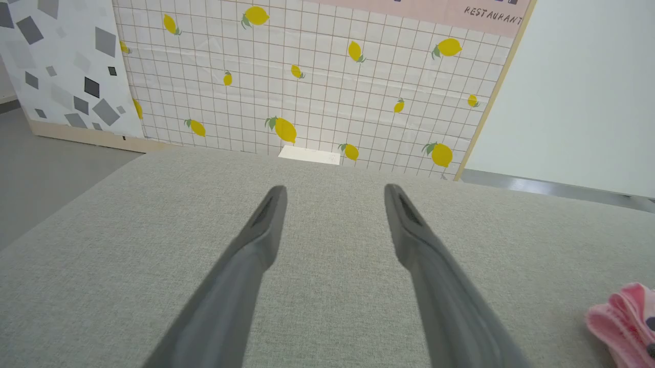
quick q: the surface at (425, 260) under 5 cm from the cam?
no
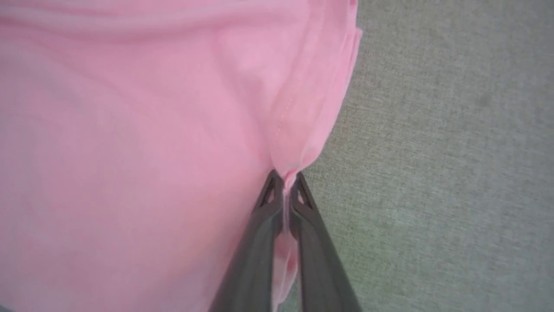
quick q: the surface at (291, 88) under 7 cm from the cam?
no
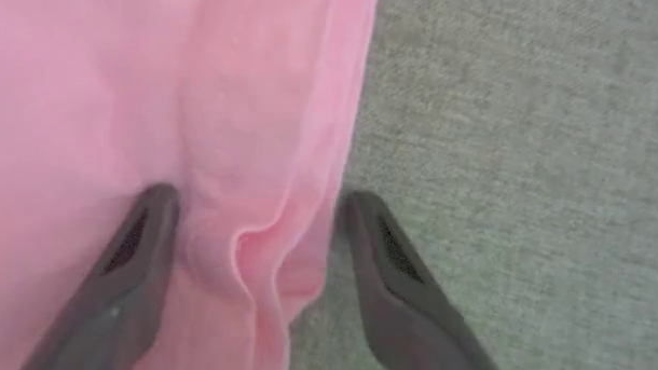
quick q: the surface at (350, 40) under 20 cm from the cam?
yes
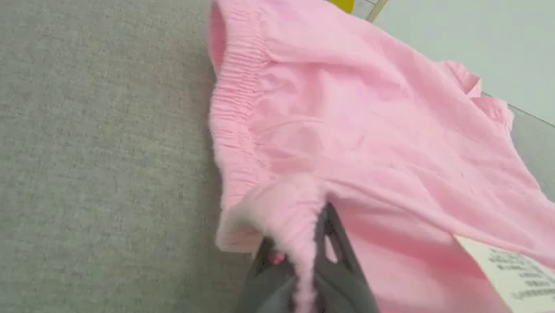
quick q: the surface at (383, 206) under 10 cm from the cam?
no
